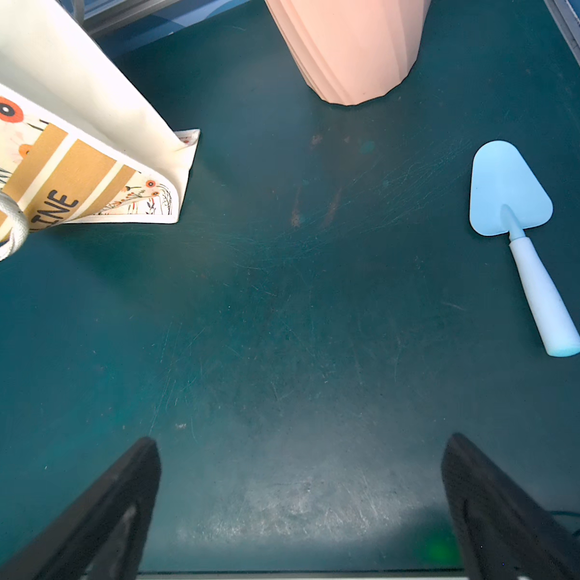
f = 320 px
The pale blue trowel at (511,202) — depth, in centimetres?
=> approximately 33.0 centimeters
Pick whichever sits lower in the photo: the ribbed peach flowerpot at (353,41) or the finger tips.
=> the finger tips
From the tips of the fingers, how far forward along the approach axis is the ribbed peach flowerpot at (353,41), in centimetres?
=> approximately 32.9 centimeters
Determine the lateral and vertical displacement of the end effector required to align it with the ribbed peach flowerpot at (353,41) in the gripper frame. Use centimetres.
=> right 5.6 centimeters; up 13.8 centimeters
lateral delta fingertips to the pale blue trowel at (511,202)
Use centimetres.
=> right 21.8 centimeters
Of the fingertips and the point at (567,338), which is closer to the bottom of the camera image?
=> the fingertips
